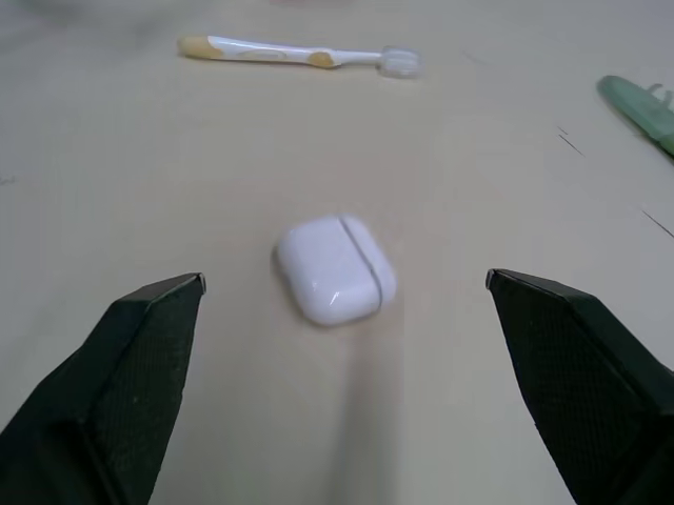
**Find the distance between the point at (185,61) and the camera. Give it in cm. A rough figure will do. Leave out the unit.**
30

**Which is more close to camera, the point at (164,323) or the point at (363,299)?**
point at (164,323)

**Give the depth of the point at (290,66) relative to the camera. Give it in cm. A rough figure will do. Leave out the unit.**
31

